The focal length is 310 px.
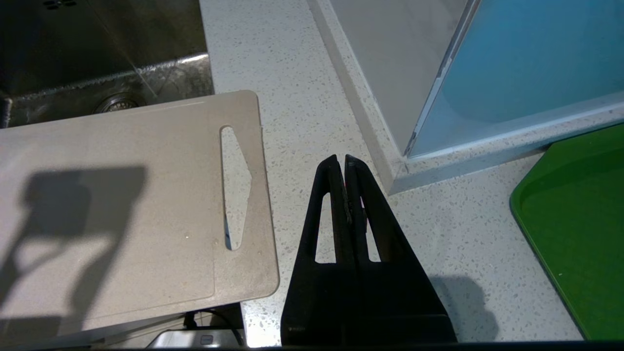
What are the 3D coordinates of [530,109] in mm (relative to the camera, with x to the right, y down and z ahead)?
(198, -62, 280)

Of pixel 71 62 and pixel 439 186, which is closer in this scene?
pixel 439 186

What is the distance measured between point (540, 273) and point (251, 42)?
0.490 meters

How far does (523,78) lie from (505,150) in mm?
119

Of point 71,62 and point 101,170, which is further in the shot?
point 71,62

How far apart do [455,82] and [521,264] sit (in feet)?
0.715

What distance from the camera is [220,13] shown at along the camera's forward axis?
0.531 metres

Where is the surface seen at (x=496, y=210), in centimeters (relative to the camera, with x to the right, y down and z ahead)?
(20.5, 3.6, 34.7)

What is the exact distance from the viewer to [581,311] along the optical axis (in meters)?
0.290

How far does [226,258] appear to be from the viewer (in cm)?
32.6

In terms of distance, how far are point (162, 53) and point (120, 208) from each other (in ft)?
1.650

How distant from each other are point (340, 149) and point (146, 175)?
0.239m

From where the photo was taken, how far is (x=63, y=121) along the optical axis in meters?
0.411

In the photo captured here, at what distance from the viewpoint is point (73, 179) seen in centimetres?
37.5

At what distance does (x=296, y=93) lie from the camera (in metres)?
0.449

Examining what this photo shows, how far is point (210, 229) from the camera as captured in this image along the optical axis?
1.125ft

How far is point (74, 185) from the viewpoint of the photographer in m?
0.372

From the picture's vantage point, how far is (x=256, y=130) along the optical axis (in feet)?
1.339

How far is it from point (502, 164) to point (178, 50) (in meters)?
0.704

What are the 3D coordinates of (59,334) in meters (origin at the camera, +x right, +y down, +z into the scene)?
(-0.242, 0.149, 0.296)
